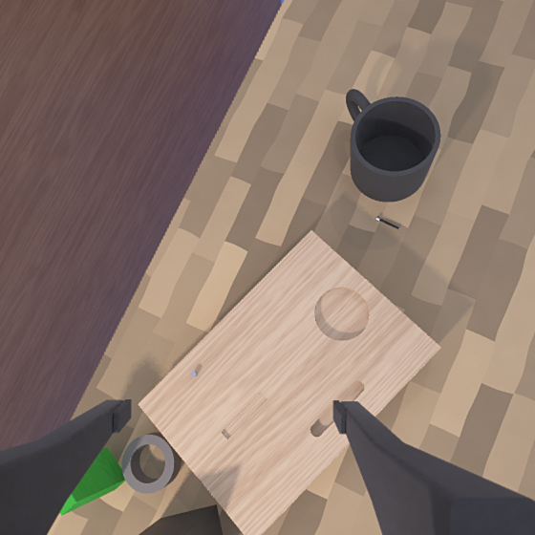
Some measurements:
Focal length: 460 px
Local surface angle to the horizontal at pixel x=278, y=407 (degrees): 0 degrees
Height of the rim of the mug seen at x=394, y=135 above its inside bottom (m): 0.058 meters
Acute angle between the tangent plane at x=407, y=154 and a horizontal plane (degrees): 0 degrees
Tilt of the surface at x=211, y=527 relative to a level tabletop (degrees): 90 degrees
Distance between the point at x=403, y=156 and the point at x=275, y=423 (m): 0.276 meters
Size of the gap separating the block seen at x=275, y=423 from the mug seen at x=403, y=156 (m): 0.067 meters
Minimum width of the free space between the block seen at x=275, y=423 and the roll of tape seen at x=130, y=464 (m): 0.008 meters
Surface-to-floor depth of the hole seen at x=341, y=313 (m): 0.007 meters
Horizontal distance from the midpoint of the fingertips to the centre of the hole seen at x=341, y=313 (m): 0.075 meters
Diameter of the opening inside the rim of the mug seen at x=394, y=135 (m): 0.066 meters
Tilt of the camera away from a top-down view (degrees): 16 degrees
